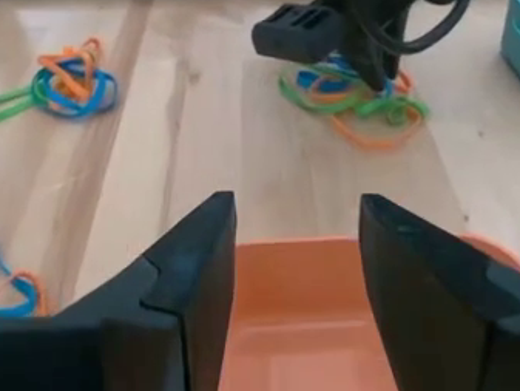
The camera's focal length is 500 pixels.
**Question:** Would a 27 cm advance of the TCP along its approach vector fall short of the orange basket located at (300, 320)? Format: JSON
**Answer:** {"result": false}

